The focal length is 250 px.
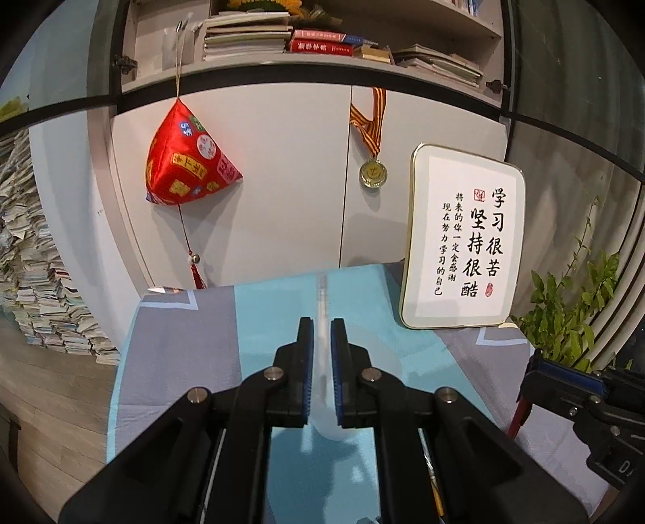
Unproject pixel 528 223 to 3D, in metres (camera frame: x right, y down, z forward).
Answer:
(0.671, -0.130, 0.599)

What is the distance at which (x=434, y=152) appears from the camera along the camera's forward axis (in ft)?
0.873

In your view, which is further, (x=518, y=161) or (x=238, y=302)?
(x=518, y=161)

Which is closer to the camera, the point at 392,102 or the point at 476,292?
the point at 476,292

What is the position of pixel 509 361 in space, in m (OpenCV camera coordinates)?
(0.260, 0.138, 0.253)

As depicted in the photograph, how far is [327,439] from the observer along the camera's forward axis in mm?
195

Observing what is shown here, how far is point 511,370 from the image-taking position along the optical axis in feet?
0.793

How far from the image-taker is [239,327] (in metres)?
0.304

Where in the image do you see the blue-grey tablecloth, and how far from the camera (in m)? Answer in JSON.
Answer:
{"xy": [181, 355], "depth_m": 0.256}

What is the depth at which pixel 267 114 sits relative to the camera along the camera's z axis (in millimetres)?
410

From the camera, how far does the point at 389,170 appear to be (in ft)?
1.777

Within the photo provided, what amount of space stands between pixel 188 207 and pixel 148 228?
0.395 feet

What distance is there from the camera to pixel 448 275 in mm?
294

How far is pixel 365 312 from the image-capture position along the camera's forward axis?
33.8 cm

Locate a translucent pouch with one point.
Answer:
[323,363]

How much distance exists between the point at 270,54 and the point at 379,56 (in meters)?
0.272

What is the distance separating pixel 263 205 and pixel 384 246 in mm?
346

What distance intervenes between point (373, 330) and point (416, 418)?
0.836 ft

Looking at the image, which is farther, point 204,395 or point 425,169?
point 425,169
